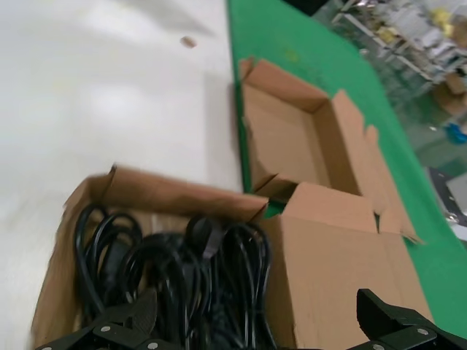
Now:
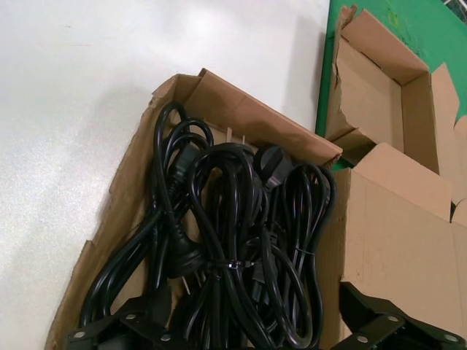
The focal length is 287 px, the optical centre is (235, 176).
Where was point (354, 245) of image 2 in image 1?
[299, 288]
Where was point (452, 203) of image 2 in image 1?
[375, 214]
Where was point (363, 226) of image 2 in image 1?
[303, 266]
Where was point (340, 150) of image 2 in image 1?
[266, 200]
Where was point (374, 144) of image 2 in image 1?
[296, 184]
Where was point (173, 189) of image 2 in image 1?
[106, 295]
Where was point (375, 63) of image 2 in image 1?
[284, 100]
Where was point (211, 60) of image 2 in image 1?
[125, 140]
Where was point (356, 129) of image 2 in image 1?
[276, 175]
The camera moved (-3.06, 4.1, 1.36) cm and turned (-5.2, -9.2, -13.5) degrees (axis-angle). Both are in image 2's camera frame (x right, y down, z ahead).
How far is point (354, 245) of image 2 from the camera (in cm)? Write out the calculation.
In image 1: (299, 288)
Lens distortion: small
With the camera's turn undone = (299, 288) rotated by (5.2, 9.2, 13.5) degrees = (320, 280)
Shift in y = 280 − 245 = 35 px
Pixels from centre = 280 − 176 = 104 px
Depth = (focal length × move down − pixels from centre × move ahead) / shift = (287 × 4.1 − 104 × 1.36) / 35 = (1176.7 − 141.44) / 35 = 1035.26 / 35 = 29.6 cm
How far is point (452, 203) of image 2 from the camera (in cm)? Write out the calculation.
In image 1: (375, 214)
Lens distortion: small
With the camera's turn undone = (375, 214) rotated by (5.2, 9.2, 13.5) degrees = (423, 230)
Shift in x = 423 − 452 = -29 px
Pixels from centre = 423 − 235 = 188 px
Depth = (focal length × move right − pixels from centre × move ahead) / shift = (287 × (-3.06) − 188 × 1.36) / (-29) = (-878.22 − 255.68) / (-29) = -1133.9 / (-29) = 39.1 cm
